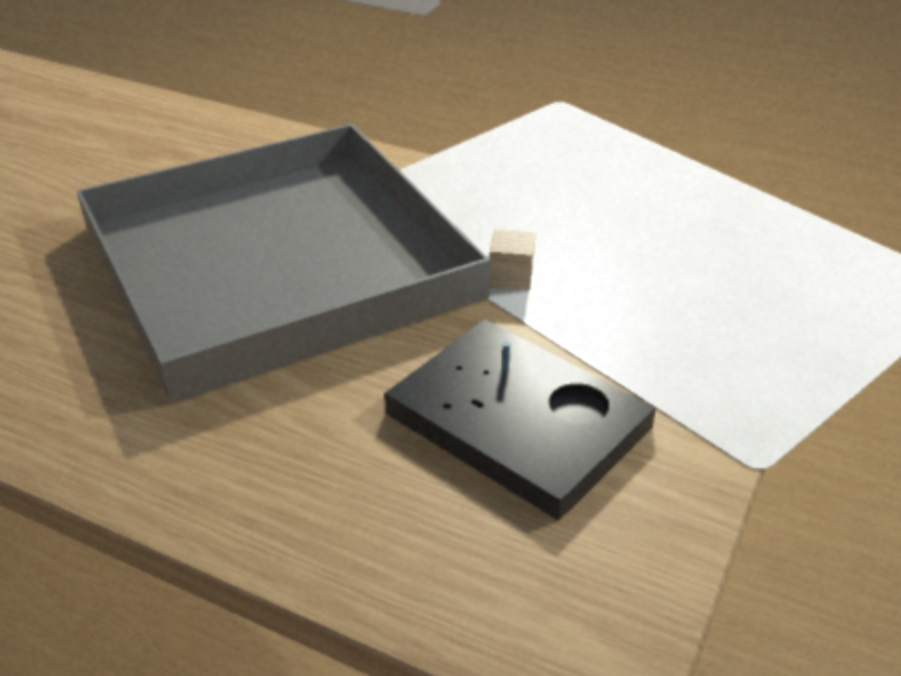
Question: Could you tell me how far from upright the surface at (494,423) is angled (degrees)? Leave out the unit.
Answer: 90

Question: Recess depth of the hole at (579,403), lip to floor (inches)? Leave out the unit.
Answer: 0.4

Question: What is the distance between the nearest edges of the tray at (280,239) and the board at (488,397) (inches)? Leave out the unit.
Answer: 1.6

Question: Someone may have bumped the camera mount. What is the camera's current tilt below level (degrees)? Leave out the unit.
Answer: 39

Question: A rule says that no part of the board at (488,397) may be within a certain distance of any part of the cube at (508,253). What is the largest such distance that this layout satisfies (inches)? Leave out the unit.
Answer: 2.5

